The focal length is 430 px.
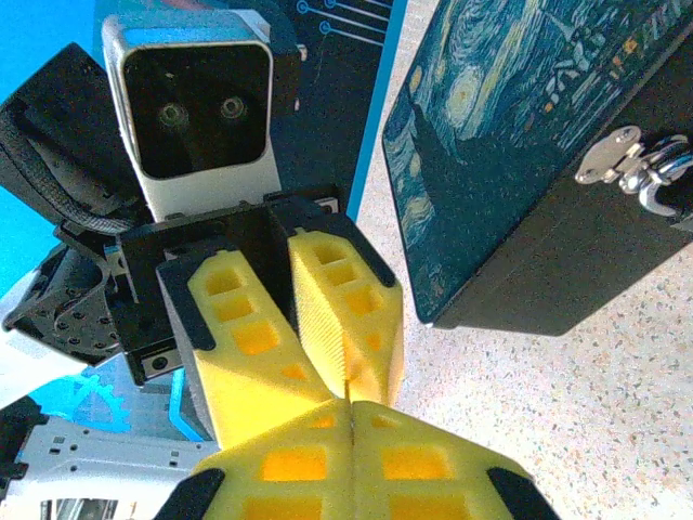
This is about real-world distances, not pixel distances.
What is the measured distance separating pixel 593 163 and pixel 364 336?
9.5cm

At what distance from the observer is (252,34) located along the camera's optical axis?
12.3cm

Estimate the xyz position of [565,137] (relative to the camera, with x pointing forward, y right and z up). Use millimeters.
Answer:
(143, 74, 43)

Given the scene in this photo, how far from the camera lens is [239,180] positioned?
6.10 inches

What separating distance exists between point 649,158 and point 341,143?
2.009ft

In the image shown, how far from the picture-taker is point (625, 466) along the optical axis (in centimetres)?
19.4

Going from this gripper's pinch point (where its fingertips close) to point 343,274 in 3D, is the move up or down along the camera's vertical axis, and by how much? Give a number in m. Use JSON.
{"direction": "up", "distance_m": 0.031}

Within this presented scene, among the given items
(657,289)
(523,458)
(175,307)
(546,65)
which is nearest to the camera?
(175,307)

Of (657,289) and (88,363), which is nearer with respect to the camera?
(657,289)

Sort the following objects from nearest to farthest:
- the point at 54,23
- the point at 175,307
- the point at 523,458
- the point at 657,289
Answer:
1. the point at 175,307
2. the point at 657,289
3. the point at 523,458
4. the point at 54,23

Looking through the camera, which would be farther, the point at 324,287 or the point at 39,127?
the point at 39,127

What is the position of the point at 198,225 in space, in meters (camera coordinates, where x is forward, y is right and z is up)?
(0.145, -0.051, 0.013)

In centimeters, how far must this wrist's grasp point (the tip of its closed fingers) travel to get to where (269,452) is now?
2.8

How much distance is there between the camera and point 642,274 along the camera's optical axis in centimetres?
19.7

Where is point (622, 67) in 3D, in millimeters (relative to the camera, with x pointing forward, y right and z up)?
(125, 82, 59)

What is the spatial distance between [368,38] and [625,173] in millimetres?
628

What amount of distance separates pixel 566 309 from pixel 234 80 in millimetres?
187

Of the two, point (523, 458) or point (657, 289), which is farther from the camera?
point (523, 458)

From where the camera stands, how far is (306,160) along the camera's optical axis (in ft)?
2.33

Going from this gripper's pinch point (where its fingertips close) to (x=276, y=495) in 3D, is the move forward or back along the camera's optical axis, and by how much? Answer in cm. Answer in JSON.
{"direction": "back", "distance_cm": 3.5}

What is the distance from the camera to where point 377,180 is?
0.59m

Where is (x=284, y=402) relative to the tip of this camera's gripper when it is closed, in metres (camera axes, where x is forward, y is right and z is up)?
(0.010, -0.017, 0.001)

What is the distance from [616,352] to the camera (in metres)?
0.21

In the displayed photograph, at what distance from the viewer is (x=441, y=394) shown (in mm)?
353

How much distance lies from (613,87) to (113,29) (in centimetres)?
14.4

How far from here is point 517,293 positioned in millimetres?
197

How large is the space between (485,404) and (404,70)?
42.5 centimetres
